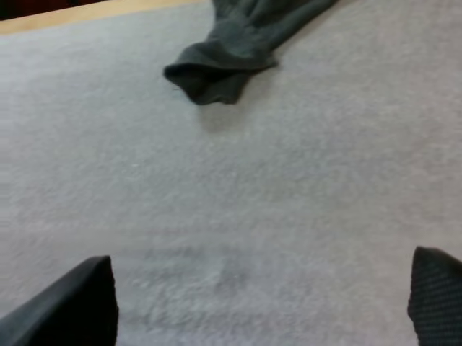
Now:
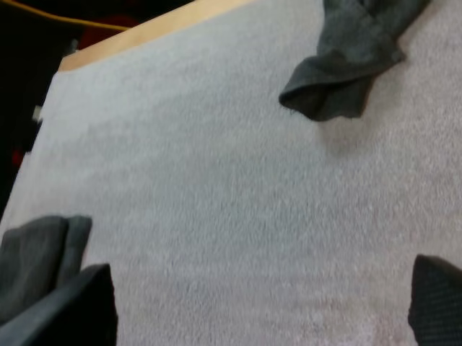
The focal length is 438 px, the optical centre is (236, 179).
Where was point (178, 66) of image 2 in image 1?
[67, 50]
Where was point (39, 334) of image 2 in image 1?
on the gripper
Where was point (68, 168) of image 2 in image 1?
out of view
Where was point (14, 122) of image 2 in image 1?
out of view
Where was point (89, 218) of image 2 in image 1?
out of view
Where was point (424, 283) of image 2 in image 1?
on the gripper
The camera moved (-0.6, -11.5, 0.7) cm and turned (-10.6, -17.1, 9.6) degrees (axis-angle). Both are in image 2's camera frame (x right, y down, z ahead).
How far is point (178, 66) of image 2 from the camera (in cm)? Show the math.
Match in image 1: (67, 50)
Lens distortion: small
With the camera's turn undone = (67, 50) rotated by (10.6, 17.1, -9.6) degrees = (174, -11)
Parallax in y = -11 − 66 = -77 px
Pixels from centre = -11 − 179 = -190 px
Depth = (focal length × move down − pixels from centre × move ahead) / parallax = (438 × (-11.5) − (-190) × 0.7) / (-77) = (-5037 − (-133)) / (-77) = -4904 / (-77) = 63.7 cm
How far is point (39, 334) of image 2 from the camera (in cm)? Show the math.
Match in image 1: it moves with the camera, so can't triangulate
Depth by eye ≈ 7.2 cm
